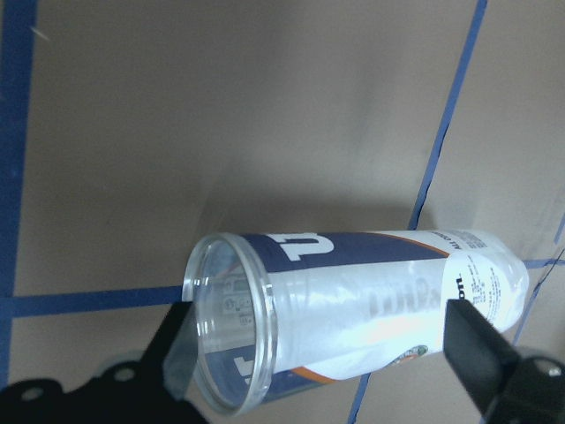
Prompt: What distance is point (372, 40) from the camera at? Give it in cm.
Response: That's 22.3cm.

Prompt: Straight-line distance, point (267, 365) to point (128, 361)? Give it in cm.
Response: 6.0cm

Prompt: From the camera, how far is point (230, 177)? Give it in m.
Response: 0.203m, roughly.

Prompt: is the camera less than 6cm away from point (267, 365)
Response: no

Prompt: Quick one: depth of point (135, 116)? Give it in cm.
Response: Approximately 17.0cm.

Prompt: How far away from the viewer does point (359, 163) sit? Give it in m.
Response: Estimated at 0.247m.

